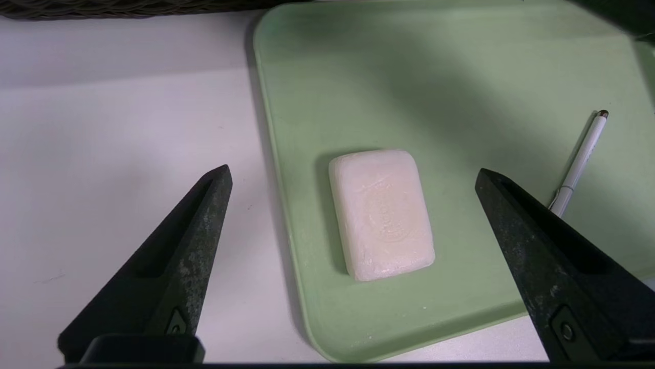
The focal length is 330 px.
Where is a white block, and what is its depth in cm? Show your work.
Position in the image: (385, 231)
Endpoints: (369, 151), (394, 275)
Size in the image = sqrt((394 - 369)**2 + (275 - 151)**2) = 126 px
Real size ~ 8.5 cm
Distance = focal length * real size / size in the image = 330 * 8.5 / 126 = 22.3 cm
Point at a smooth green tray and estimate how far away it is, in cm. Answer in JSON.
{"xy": [467, 82], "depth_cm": 28.7}
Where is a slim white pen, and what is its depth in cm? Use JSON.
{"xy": [565, 191], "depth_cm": 27.5}
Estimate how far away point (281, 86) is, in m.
0.253
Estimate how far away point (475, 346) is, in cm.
24.5
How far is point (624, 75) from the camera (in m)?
0.323
